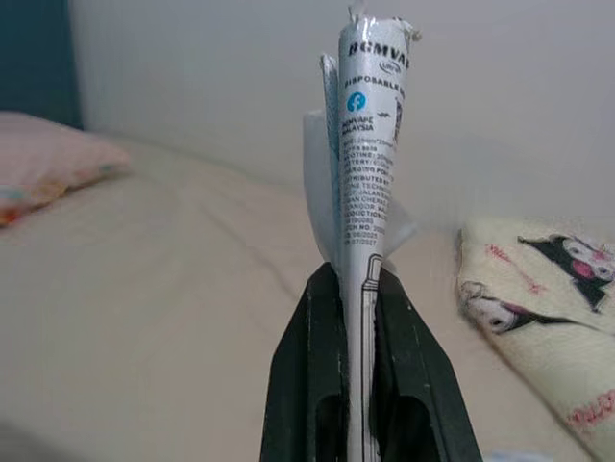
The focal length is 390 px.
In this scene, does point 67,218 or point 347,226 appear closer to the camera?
point 347,226

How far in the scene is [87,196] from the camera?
3.145 ft

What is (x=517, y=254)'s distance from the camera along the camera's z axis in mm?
888

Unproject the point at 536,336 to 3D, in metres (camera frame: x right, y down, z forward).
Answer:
(0.380, 0.182, 0.638)

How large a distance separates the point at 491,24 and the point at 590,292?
634 millimetres

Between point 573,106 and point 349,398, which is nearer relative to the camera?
point 349,398

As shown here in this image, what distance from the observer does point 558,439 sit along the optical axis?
0.561 m

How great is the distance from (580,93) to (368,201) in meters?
1.045

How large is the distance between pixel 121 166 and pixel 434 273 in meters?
0.841

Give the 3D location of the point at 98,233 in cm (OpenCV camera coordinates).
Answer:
(-45.4, 1.5, 84.1)

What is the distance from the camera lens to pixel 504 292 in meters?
0.771

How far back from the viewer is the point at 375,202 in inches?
3.33

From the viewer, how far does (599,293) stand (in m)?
0.844

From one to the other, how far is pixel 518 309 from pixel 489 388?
0.497 feet

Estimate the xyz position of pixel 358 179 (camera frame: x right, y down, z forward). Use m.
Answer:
(0.011, -0.010, 0.086)

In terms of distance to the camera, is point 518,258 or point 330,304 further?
point 518,258

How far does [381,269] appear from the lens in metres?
0.089

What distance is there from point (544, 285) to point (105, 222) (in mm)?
984

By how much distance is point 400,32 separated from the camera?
3.58 inches

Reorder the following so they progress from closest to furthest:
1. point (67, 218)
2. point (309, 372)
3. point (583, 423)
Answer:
point (309, 372) < point (583, 423) < point (67, 218)

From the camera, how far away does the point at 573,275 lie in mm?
871

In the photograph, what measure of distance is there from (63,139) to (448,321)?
97.1 cm

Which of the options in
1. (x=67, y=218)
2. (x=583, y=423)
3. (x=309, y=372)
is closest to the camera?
(x=309, y=372)
